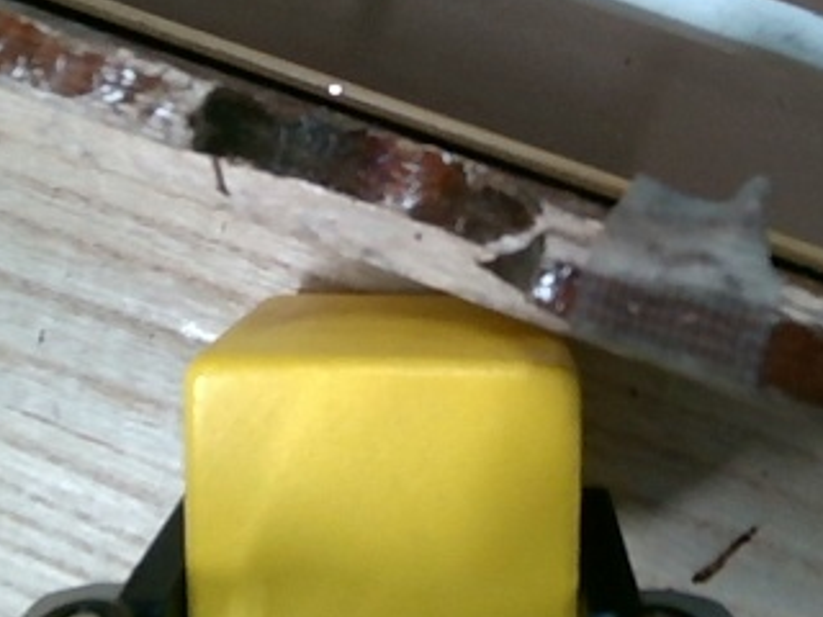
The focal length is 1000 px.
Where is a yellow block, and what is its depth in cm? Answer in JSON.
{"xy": [387, 443], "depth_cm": 12.4}
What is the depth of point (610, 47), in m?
0.280
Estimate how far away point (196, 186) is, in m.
0.179
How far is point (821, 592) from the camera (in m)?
0.173
